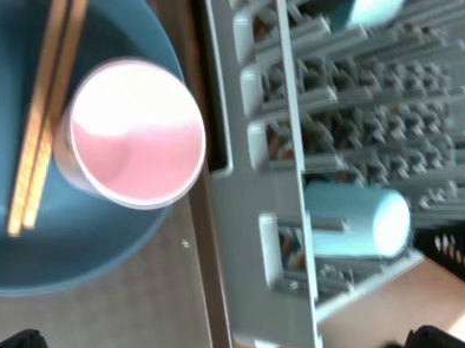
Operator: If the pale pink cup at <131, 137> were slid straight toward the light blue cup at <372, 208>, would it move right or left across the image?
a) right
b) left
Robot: a
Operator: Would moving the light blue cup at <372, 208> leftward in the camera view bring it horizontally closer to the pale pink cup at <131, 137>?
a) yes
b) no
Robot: a
